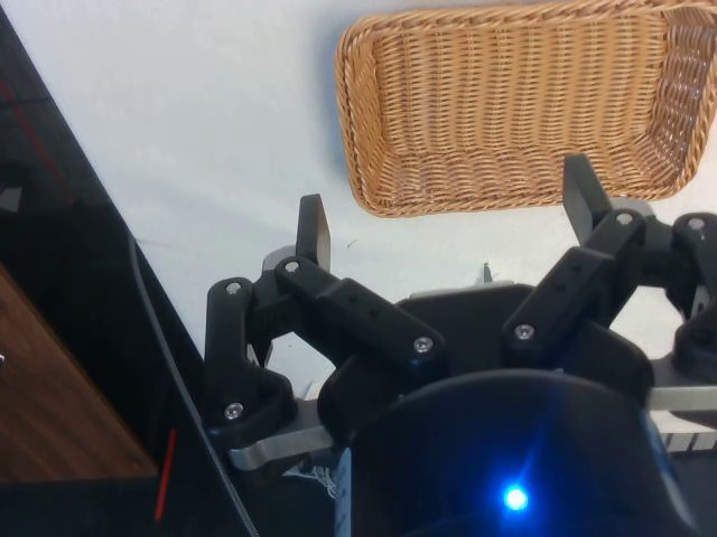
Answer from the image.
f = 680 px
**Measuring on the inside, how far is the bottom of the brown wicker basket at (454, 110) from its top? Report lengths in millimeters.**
50 mm.

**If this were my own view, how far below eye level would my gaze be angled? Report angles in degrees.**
42 degrees.

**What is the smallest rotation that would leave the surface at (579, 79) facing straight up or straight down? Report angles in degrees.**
1 degree.

